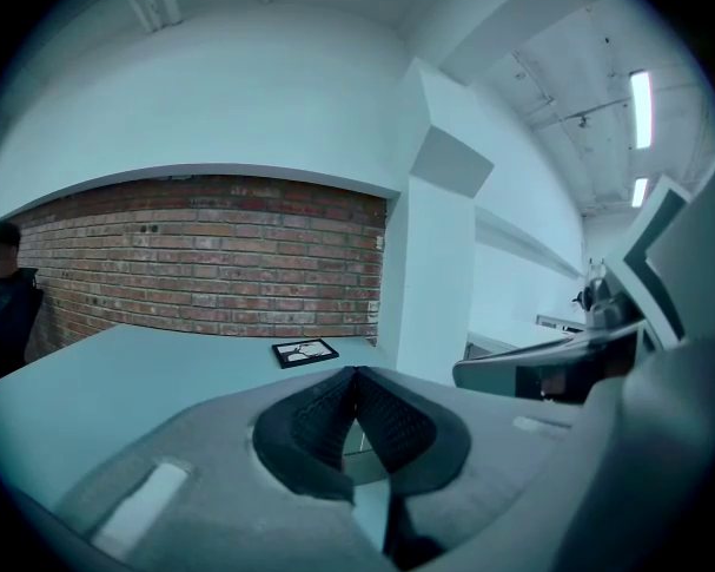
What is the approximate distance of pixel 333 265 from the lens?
77.6 centimetres

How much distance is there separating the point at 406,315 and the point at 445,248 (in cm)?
34.6

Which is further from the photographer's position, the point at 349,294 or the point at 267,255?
the point at 349,294

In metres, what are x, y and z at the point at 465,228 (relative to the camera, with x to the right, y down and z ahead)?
(0.527, -0.279, 0.764)

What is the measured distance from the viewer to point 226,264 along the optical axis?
630 mm

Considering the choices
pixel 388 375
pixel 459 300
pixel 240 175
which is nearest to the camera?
pixel 388 375

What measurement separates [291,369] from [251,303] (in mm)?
350

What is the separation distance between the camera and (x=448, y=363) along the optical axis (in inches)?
31.34

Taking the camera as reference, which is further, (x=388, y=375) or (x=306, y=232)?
(x=306, y=232)

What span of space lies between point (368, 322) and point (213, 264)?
732 millimetres

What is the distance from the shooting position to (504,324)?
3.841 ft

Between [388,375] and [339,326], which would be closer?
[388,375]

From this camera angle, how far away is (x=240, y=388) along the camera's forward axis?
367 mm

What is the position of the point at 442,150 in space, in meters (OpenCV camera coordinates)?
(0.339, -0.541, 0.567)

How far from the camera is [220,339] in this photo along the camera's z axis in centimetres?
61.1

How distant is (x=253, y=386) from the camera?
38.8 cm

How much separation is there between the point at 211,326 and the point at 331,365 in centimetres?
54.5

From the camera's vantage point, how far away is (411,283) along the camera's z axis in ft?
2.26

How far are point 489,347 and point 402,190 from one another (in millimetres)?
962

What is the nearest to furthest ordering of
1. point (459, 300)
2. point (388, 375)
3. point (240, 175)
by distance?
point (388, 375) → point (240, 175) → point (459, 300)

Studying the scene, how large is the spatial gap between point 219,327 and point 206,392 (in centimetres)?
39.8

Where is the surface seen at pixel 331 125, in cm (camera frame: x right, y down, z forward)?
(-10.7, -65.6, 57.5)

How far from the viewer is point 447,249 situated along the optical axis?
2.400 feet
